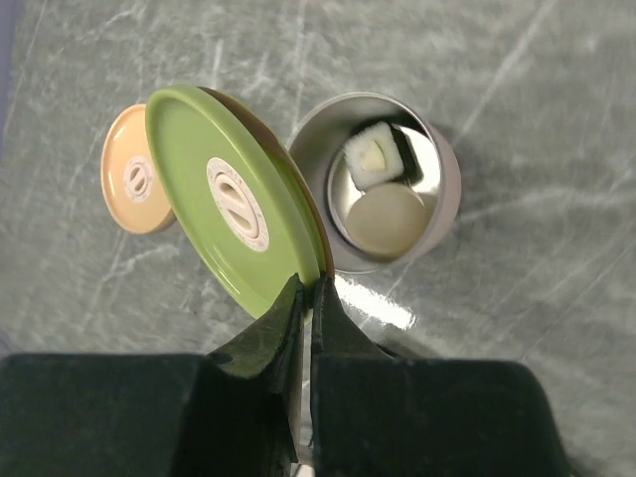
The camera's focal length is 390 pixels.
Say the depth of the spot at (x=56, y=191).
22.3 inches
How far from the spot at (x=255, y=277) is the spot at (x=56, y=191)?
20.9 inches
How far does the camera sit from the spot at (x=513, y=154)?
10.2 inches
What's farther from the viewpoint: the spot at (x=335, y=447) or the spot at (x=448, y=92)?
the spot at (x=448, y=92)
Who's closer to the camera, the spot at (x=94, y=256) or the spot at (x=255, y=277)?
the spot at (x=255, y=277)
